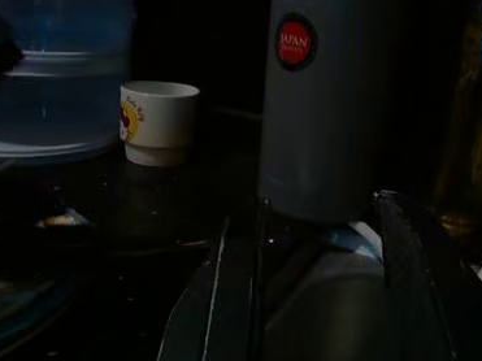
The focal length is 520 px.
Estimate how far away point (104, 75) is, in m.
0.548
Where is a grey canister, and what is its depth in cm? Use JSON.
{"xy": [337, 18], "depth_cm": 40.8}
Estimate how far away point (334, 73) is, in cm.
42.6
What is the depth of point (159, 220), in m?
0.424
